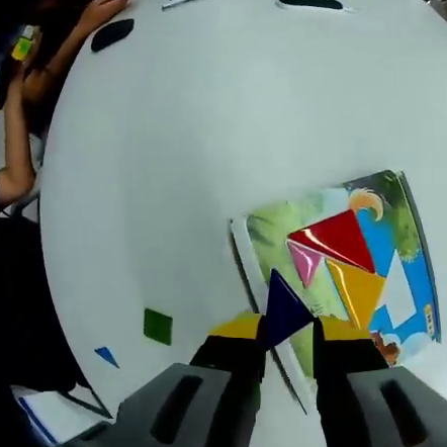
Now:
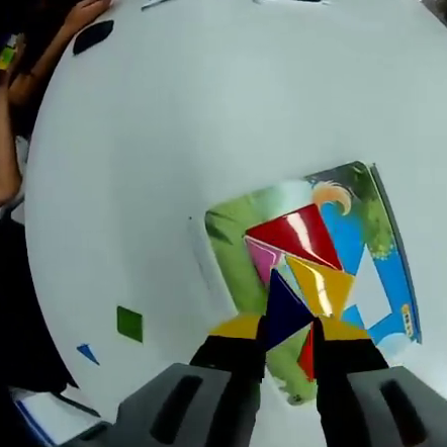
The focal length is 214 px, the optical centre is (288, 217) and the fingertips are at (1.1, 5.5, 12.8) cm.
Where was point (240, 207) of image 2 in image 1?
[280, 211]
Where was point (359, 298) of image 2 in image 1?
[388, 299]
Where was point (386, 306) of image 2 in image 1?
[412, 307]
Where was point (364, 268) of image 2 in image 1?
[394, 271]
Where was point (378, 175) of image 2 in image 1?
[407, 183]
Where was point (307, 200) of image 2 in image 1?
[345, 206]
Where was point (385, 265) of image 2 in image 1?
[412, 268]
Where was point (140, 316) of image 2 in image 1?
[170, 319]
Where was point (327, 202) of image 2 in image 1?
[362, 208]
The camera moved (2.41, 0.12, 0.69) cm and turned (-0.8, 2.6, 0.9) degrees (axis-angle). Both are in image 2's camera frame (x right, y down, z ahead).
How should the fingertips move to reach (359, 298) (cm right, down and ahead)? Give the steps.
Same point in image 1: (388, 299)
Lens distortion: too large to triangulate
Depth ≈ 17.0 cm
Right of the camera ≈ 6.1 cm
Down from the camera ≈ 7.1 cm
Offset = (right, down, depth) - fingertips = (6.1, 7.1, 17.0) - (1.1, 5.5, 12.8) = (5.0, 1.6, 4.2) cm
Between the fingers? no
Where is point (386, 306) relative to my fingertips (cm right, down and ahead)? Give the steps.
Same point in image 1: (412, 307)
Lens distortion: too large to triangulate
Depth ≈ 17.3 cm
Right of the camera ≈ 9.2 cm
Down from the camera ≈ 8.3 cm
Offset = (right, down, depth) - fingertips = (9.2, 8.3, 17.3) - (1.1, 5.5, 12.8) = (8.1, 2.8, 4.5) cm
Between the fingers? no
